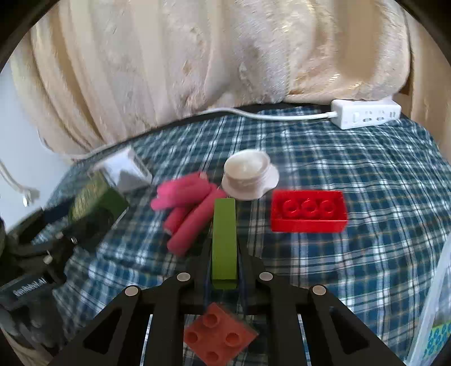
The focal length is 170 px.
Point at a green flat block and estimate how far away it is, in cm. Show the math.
Location: (224, 242)
Edge pixels: (211, 244), (237, 244)
Span in the image = 237 - 211 = 26 px
Actual span ≈ 1.5 cm
Distance = focal length × actual span / span in the image = 170 × 1.5 / 26 = 9.8 cm
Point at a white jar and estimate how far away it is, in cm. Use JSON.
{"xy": [249, 177], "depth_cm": 16.6}
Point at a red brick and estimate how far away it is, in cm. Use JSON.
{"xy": [309, 210], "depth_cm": 12.8}
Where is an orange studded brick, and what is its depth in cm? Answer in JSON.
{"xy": [218, 336], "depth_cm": 6.8}
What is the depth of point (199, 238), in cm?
16.0
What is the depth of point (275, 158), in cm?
20.8
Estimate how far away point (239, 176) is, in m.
0.17
